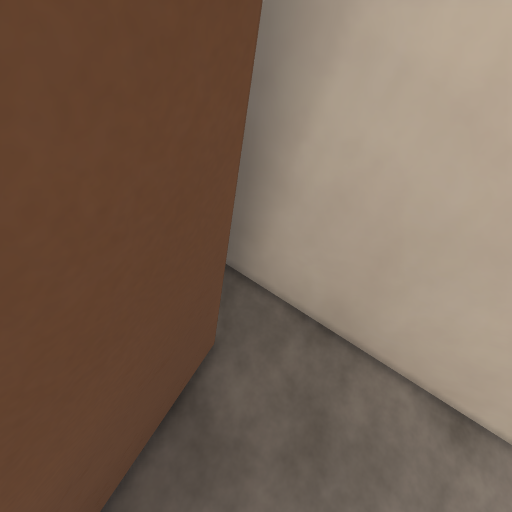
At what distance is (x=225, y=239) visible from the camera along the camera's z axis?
298 millimetres

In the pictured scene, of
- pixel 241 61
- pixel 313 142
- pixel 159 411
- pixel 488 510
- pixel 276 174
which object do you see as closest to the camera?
pixel 241 61

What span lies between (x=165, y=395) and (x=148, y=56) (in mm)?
555

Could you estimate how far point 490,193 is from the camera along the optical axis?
35.7 cm

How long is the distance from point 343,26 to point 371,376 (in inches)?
32.86

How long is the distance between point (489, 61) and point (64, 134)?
1.195ft

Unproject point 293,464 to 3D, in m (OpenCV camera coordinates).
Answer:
(0.092, 0.513, 0.714)

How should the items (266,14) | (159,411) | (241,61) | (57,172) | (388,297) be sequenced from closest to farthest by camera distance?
1. (57,172)
2. (241,61)
3. (266,14)
4. (159,411)
5. (388,297)

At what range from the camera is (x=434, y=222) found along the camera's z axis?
0.427m

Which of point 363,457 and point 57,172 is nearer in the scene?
point 57,172

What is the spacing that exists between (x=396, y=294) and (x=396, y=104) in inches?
15.09

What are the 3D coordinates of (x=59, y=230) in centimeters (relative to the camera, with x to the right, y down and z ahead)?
(-6.7, -0.9, 9.8)

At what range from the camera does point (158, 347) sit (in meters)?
0.298

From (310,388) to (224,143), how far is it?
2.564 ft

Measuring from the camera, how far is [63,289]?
0.117m

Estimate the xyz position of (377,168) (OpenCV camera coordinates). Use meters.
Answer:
(0.173, -0.124, 0.412)

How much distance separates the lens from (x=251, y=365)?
0.806 meters

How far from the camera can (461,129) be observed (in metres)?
0.324

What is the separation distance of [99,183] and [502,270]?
1.740 ft

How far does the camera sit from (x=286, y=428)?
74.8 centimetres

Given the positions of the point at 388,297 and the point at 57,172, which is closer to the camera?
the point at 57,172

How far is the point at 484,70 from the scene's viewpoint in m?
0.278

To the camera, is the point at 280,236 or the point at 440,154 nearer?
the point at 440,154
